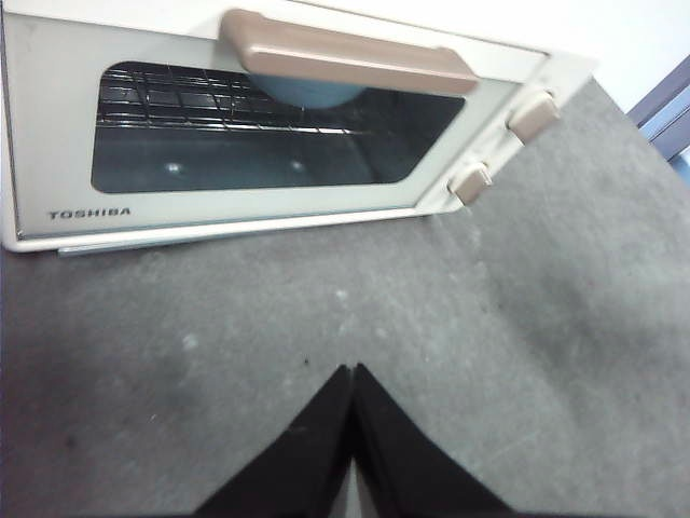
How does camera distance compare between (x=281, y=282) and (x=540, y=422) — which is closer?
(x=281, y=282)

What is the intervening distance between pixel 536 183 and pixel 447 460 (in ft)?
2.040

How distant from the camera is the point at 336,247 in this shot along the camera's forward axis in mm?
420

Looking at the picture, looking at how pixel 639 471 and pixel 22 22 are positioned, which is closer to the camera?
pixel 22 22

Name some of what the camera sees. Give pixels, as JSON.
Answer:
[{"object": "bowl", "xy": [303, 91]}]

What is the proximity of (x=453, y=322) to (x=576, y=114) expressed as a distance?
1.928ft

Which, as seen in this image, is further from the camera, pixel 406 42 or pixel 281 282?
pixel 281 282

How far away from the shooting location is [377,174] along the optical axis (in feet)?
1.212

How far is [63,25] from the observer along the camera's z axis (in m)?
0.178

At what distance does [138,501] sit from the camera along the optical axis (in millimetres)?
257

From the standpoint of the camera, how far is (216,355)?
319 millimetres

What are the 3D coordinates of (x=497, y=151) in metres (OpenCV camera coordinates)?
(0.119, -0.089, 0.403)

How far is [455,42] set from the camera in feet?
0.877

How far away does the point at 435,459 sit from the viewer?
0.077 m

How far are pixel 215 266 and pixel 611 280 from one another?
18.65 inches

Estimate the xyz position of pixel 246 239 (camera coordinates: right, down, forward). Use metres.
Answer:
(-0.083, -0.016, 0.382)

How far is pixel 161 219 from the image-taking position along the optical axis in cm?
30.6

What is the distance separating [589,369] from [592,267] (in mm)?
156
